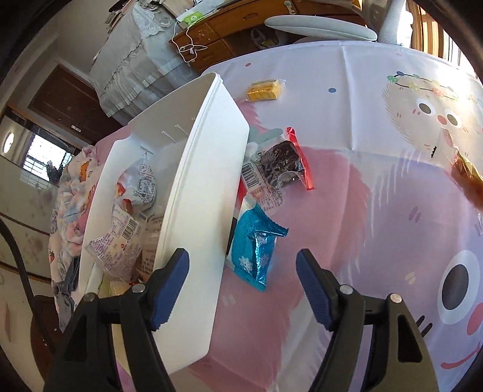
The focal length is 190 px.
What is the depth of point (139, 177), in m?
0.253
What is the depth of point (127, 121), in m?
1.847
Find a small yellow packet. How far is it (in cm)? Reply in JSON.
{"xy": [264, 90], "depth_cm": 21.6}
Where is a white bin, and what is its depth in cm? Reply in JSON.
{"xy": [205, 193], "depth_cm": 14.6}
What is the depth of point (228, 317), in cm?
16.1
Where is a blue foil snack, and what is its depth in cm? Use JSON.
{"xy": [255, 246], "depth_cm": 14.3}
